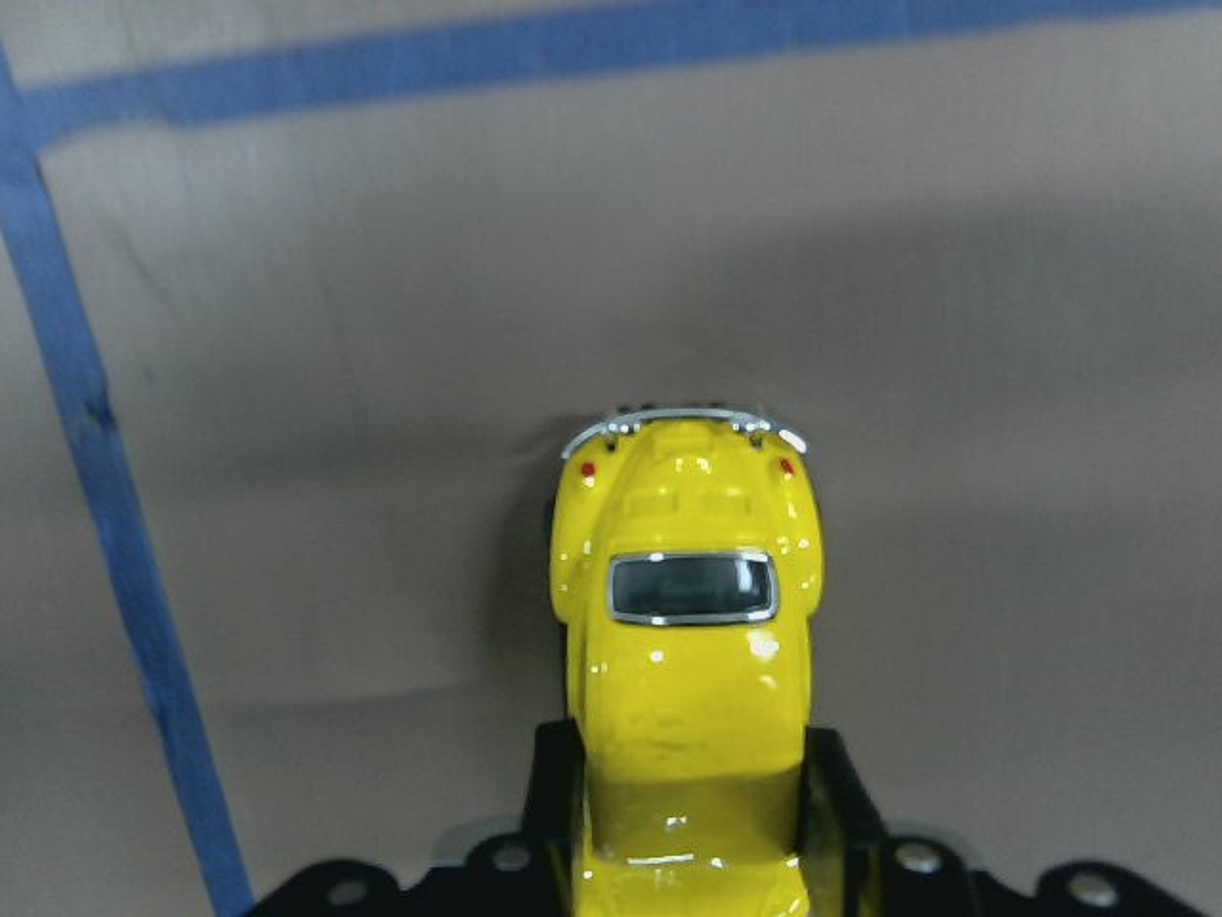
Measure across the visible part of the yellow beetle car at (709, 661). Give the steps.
True size ≈ 4.0 cm
Edges: (568, 661), (810, 661)
Size in pixels = 810 - 568 = 242 px
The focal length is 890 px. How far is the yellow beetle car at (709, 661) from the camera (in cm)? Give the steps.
Distance from the camera = focal length × true size / size in pixels = 890 × 4.0 / 242 = 14.7 cm
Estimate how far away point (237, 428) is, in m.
0.160
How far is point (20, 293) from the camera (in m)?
0.155
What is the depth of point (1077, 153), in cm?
14.0
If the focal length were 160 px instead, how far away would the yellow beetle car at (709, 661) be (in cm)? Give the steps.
Distance from the camera = focal length × true size / size in pixels = 160 × 4.0 / 242 = 2.6 cm
